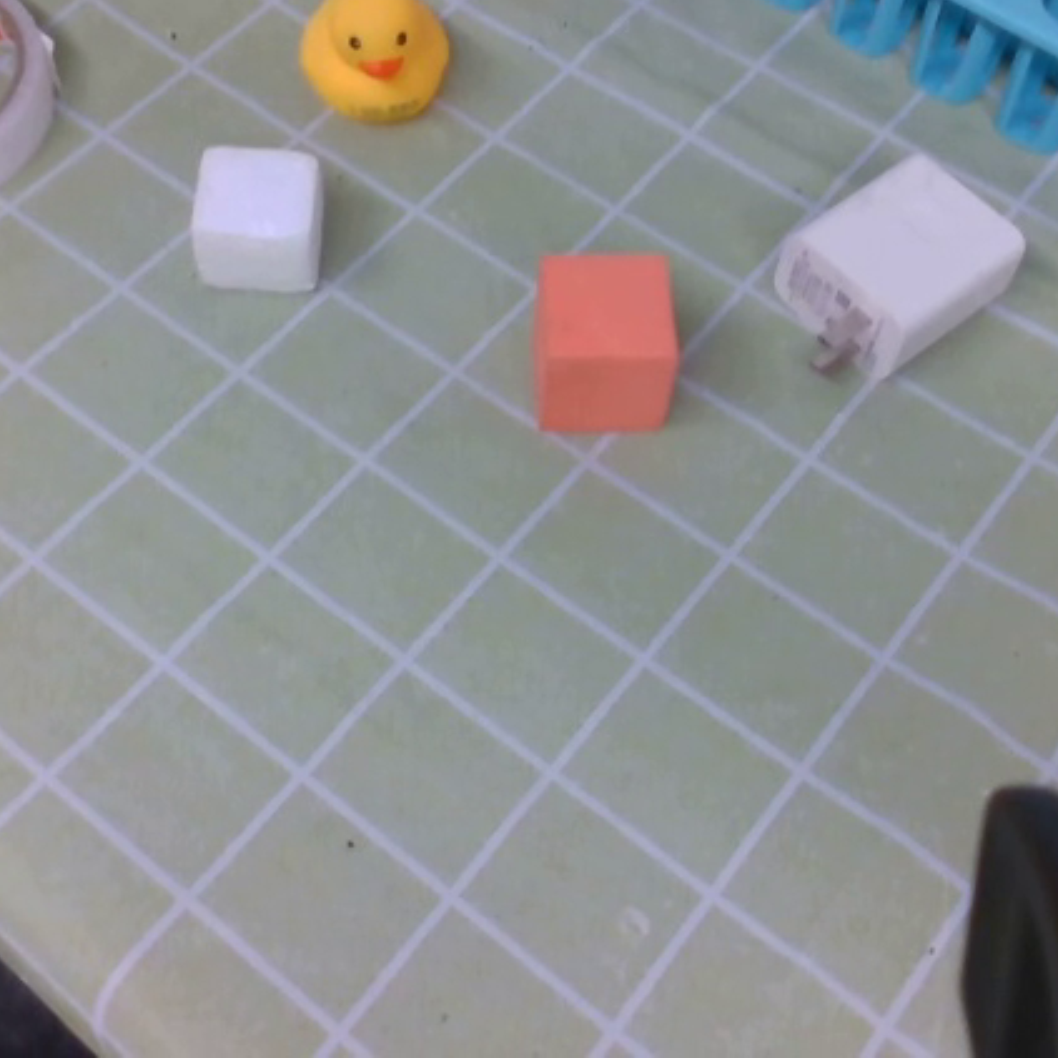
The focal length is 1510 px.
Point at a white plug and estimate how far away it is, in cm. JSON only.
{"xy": [908, 256], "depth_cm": 44.8}
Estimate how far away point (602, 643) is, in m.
0.415
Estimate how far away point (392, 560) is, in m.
0.426
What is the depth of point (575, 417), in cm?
44.2
